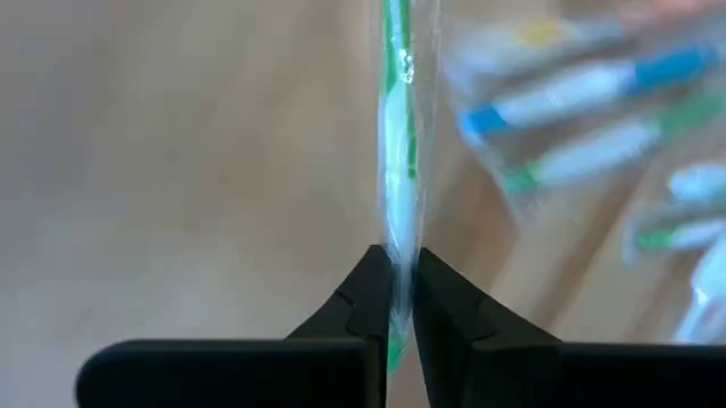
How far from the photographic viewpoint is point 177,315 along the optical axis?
0.11 m

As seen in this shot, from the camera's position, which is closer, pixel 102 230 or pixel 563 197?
pixel 102 230

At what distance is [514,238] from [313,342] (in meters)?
0.13

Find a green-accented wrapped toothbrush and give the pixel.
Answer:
(397, 170)

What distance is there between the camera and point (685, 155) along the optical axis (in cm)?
16.7

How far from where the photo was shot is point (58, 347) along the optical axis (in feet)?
0.35

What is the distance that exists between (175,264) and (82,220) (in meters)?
0.03

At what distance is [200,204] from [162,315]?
1.47 inches

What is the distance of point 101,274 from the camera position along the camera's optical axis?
10.5 centimetres

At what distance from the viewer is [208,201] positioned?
10.9cm

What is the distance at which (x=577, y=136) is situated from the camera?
146 mm

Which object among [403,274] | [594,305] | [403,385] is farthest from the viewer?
[594,305]

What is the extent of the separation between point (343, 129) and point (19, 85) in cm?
8.3

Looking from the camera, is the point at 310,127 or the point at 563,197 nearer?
the point at 310,127

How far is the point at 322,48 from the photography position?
0.11 metres

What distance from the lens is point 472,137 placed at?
131 millimetres

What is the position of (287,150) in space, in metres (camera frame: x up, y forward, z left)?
(0.018, 0.113, 0.024)

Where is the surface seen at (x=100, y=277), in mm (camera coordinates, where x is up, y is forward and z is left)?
(-20, 105, 77)
